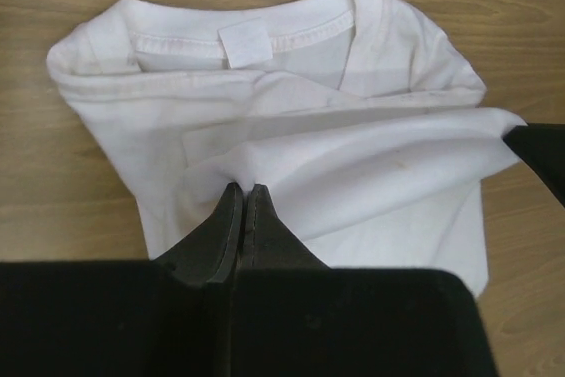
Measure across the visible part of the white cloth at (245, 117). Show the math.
Physical size ≈ 25.9 cm
Endpoints: (64, 97), (506, 147)
Apparent size = sqrt((506 - 64)^2 + (147 - 97)^2) = 445 px
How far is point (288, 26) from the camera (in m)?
0.245
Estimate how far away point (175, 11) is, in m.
0.220
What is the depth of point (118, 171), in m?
0.214
